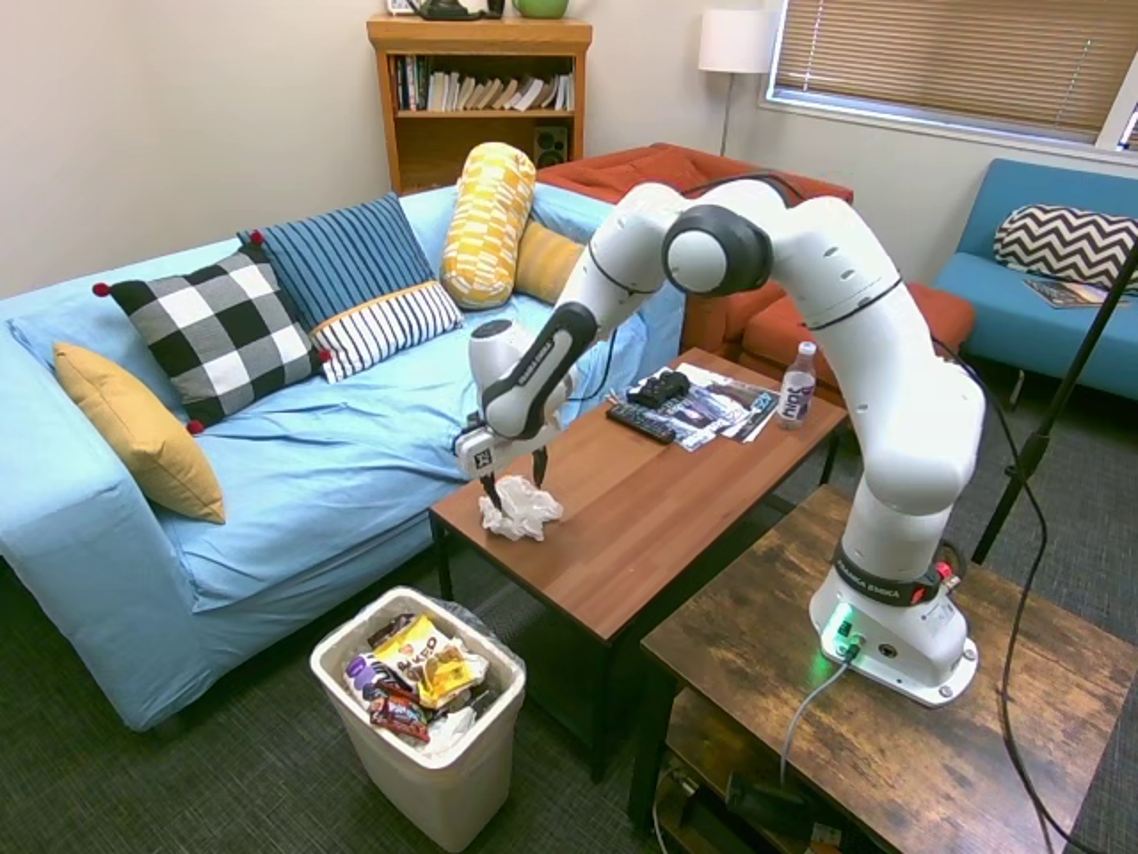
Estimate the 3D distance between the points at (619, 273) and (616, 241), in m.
0.04
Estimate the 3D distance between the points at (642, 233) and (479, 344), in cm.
34.7
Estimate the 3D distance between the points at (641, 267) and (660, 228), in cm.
5.5
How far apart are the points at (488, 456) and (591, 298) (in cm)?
39.0
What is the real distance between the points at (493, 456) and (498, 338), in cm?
22.1
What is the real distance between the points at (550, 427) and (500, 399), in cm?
25.1
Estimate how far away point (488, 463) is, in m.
1.20
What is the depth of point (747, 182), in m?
0.82
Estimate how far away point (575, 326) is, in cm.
92.1
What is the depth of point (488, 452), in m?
1.19
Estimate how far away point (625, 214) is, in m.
0.86
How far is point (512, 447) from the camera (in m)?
1.22
